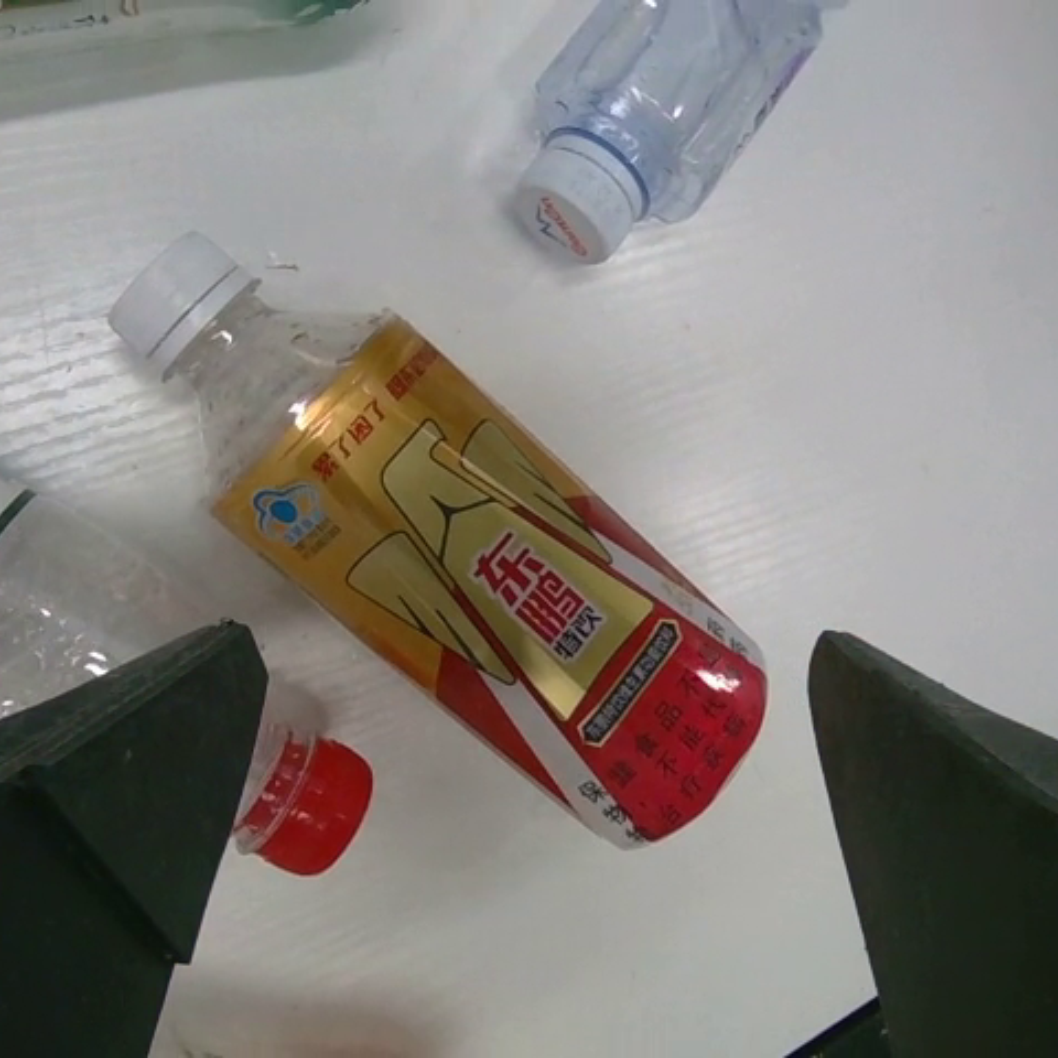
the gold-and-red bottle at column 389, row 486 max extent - 18.0 cm
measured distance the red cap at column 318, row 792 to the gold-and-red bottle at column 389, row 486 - 7.7 cm
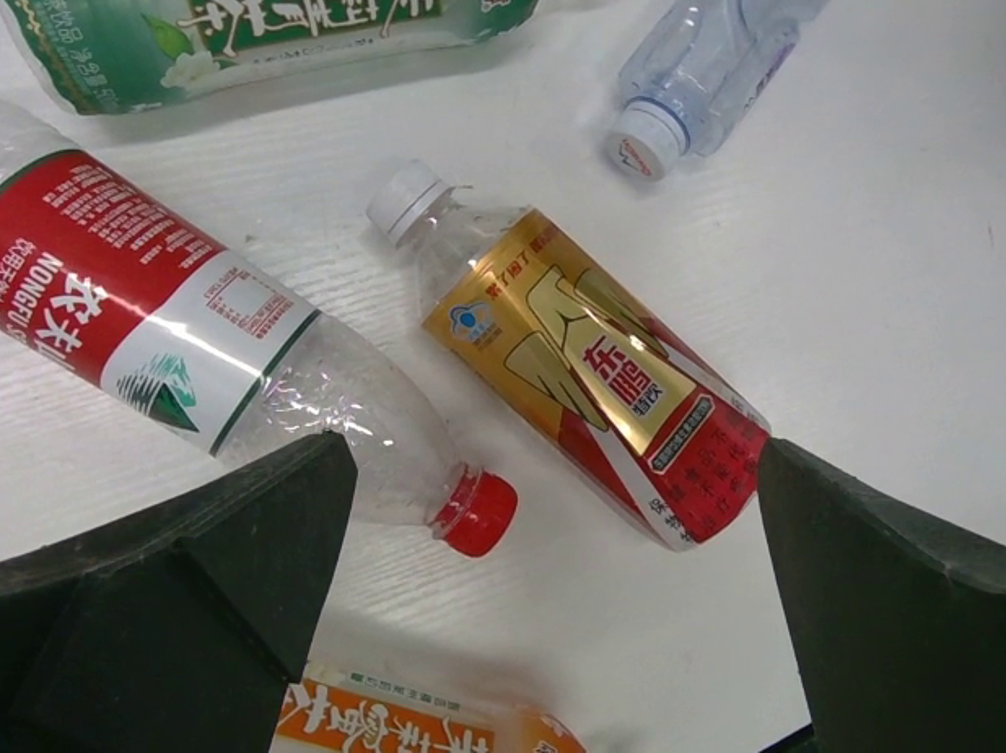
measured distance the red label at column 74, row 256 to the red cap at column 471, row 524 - 15.3 cm
